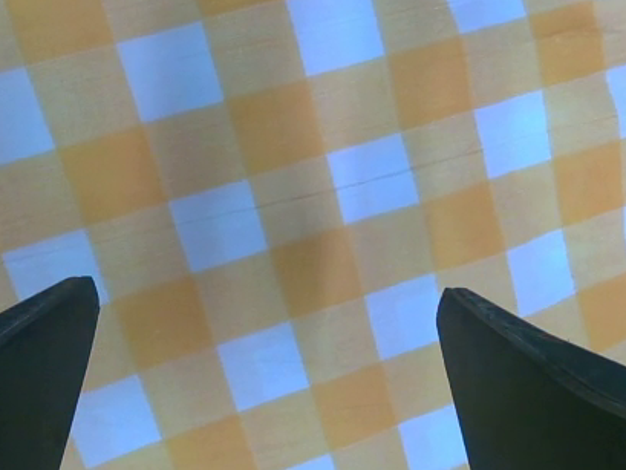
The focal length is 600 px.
Q1. How far away does the point at (x=296, y=467) sit from the point where this was shot?
A1. about 0.211 m

Q2. Estimate the camera's range to the point at (x=345, y=181).
A2. about 0.197 m

Q3. Depth to the point at (x=78, y=313), please.
A3. about 0.137 m

